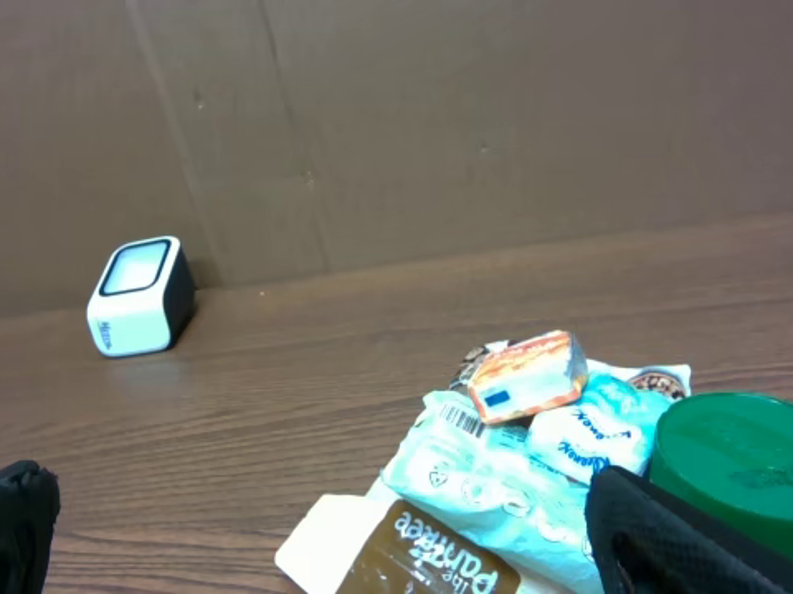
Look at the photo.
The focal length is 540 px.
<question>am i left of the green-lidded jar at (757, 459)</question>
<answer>yes</answer>
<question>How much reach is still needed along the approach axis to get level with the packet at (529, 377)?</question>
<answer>14.6 cm</answer>
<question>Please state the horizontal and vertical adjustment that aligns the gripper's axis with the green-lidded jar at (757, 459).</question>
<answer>15.5 cm right, 6.4 cm down</answer>
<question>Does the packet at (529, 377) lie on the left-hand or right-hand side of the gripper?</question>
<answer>right</answer>
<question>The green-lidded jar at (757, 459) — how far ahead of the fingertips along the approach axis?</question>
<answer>8.0 cm</answer>
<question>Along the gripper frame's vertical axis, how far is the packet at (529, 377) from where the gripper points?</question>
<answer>7.2 cm down</answer>
